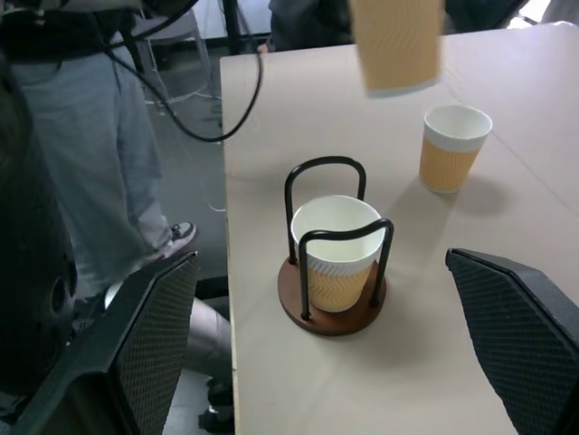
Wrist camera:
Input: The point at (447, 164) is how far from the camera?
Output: 0.416 metres
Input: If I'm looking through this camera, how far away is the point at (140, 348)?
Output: 0.066 metres
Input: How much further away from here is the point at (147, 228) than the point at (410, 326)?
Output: 0.724 metres
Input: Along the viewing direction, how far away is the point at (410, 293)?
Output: 0.342 metres
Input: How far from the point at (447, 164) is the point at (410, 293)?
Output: 0.169 metres
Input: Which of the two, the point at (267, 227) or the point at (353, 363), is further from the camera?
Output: the point at (267, 227)
